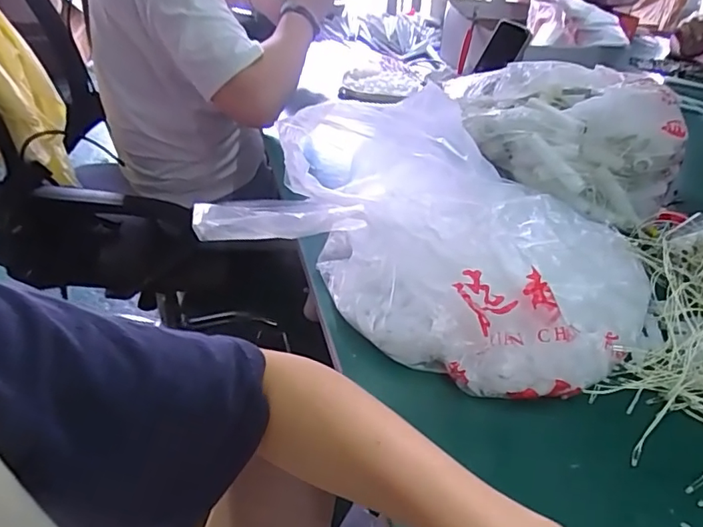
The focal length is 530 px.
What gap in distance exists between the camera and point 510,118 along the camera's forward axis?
0.675m

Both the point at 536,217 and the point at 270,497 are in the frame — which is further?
the point at 270,497

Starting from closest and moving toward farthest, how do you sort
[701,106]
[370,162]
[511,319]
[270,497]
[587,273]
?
1. [511,319]
2. [587,273]
3. [370,162]
4. [270,497]
5. [701,106]

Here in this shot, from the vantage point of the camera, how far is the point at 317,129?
1.537ft

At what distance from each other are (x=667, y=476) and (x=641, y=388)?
8.3 cm

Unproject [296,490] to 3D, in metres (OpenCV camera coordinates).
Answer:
(-0.087, 0.375, 0.862)

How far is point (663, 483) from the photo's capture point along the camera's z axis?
1.125ft

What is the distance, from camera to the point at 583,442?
372 mm

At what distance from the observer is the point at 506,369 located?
1.317ft

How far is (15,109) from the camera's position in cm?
95.7

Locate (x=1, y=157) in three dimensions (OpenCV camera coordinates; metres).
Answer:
(-0.612, -0.184, 1.013)

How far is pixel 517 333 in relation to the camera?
405mm

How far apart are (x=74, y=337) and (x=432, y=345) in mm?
268

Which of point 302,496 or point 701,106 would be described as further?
point 701,106

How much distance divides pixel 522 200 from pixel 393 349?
228mm

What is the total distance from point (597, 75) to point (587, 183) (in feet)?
0.545

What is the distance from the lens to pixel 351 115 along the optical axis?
47.1cm

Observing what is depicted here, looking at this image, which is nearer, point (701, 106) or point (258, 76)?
point (258, 76)

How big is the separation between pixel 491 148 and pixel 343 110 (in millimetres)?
301

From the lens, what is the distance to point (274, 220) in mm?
447

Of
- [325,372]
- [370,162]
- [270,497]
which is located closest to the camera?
[325,372]

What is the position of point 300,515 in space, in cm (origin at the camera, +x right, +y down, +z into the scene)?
(-8.1, 41.5, 85.9)

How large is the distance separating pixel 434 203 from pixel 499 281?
8.7cm
